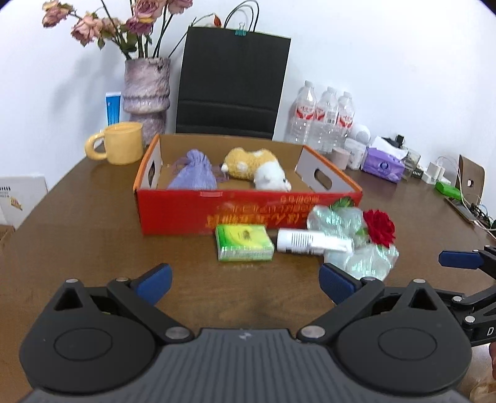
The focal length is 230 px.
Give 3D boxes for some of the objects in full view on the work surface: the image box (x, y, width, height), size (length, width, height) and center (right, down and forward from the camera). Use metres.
green square box: [215, 224, 59, 37]; [0.067, 0.044, 0.021]; [-0.006, 0.054, 0.285] m

